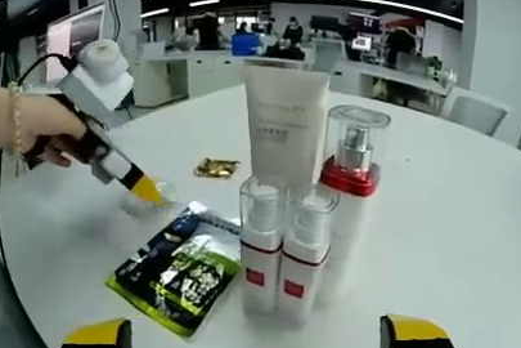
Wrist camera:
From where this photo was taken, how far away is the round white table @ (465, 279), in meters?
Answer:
0.240 m.
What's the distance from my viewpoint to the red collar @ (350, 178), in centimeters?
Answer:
16.5 cm.
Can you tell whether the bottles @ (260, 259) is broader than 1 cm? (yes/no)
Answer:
Yes.
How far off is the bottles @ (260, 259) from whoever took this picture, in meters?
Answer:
0.183 m.
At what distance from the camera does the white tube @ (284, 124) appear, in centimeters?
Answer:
18.2 cm.
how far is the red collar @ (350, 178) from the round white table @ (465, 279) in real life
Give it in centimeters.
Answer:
22.6 cm.
